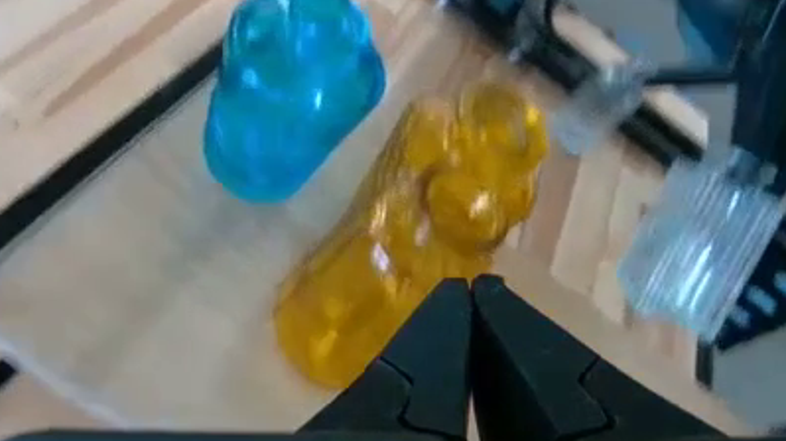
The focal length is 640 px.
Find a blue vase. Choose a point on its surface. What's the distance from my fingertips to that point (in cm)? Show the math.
Where the fingertips would meet: pixel (474, 307), depth ~ 11.0 cm
Blue vase: pixel (300, 85), depth ~ 25.6 cm
Ahead = object depth - fingertip depth = 25.6 - 11.0 = 14.6 cm
Right of the fingertips ~ -5.6 cm
Down from the fingertips ~ -6.3 cm
Distance = sqrt(ahead**2 + right**2 + down**2) = sqrt(14.6**2 + (-5.6)**2 + (-6.3)**2) = 16.9 cm
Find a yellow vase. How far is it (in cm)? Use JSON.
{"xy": [444, 197], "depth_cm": 21.9}
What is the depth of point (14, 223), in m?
0.220
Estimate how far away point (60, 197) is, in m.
0.234
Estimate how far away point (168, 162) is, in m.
0.297
